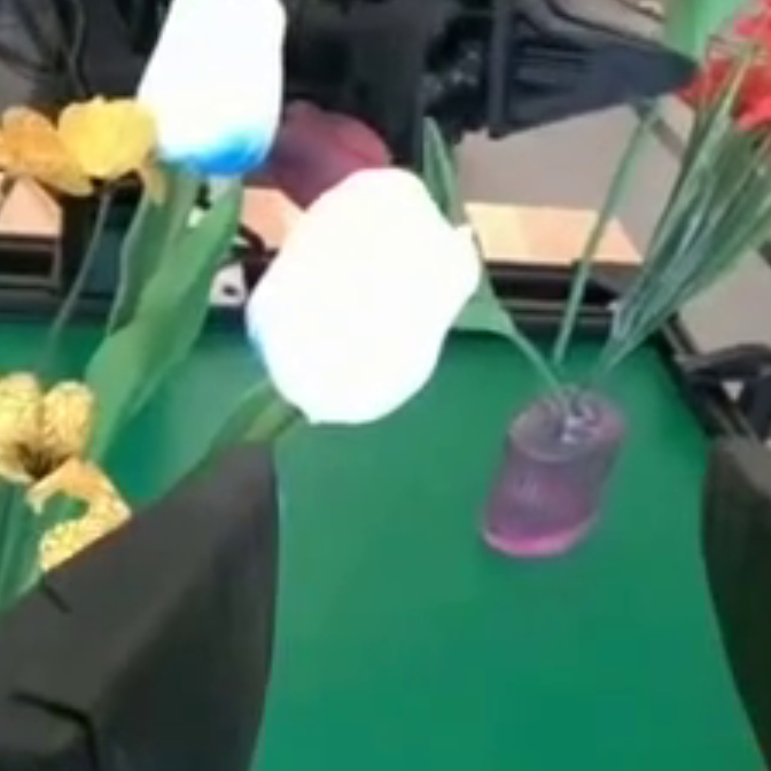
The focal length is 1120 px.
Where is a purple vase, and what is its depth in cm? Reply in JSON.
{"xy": [555, 480], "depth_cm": 54.4}
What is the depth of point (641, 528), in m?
0.60
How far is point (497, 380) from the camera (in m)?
0.70
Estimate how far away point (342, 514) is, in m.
0.58
